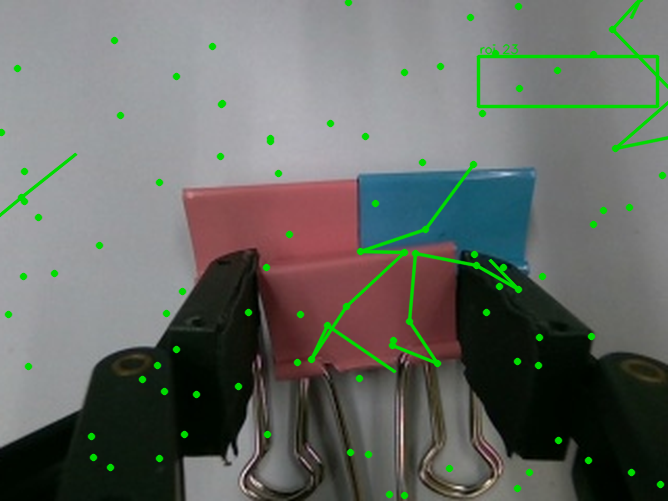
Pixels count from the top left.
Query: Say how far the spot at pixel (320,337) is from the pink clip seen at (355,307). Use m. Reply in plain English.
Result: Straight-line distance, the spot at pixel (320,337) to the pink clip seen at (355,307): 0.009 m.
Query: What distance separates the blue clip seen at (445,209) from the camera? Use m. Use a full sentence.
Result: The distance from the camera to the blue clip seen at (445,209) is 0.105 m.
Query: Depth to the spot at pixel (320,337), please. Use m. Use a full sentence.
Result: From the viewpoint of this photo, the spot at pixel (320,337) is 0.086 m away.
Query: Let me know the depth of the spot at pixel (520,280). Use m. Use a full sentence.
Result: The spot at pixel (520,280) has a depth from the camera of 0.080 m.
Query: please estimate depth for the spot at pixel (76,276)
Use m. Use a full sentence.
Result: Judging by eye, the spot at pixel (76,276) is 0.116 m from the camera.
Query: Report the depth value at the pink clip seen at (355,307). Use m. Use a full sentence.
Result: The pink clip seen at (355,307) appears at a camera distance of 0.086 m.
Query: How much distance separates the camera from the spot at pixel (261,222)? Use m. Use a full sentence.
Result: The scene depth at the spot at pixel (261,222) is 0.093 m.
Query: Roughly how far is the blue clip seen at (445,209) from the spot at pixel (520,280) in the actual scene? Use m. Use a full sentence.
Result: As the crow flies, the blue clip seen at (445,209) to the spot at pixel (520,280) is 0.030 m.
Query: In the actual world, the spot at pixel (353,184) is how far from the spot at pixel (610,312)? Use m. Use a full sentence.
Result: The 3D distance between the spot at pixel (353,184) and the spot at pixel (610,312) comes to 0.074 m.
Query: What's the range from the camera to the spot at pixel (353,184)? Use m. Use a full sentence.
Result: The spot at pixel (353,184) has a depth from the camera of 0.102 m.
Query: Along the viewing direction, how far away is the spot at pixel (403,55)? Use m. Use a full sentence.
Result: The camera sees the spot at pixel (403,55) at a depth of 0.137 m.
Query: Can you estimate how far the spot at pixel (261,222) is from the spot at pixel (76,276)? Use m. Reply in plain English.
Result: Straight-line distance, the spot at pixel (76,276) to the spot at pixel (261,222): 0.059 m.
